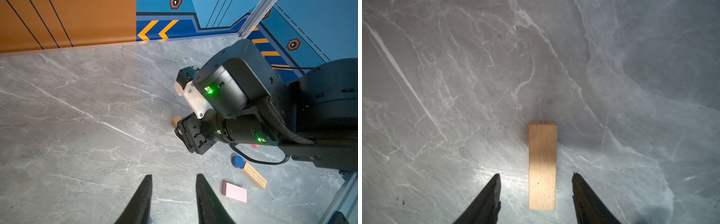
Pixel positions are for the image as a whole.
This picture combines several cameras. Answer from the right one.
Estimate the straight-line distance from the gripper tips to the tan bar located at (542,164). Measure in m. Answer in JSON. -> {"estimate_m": 0.020}
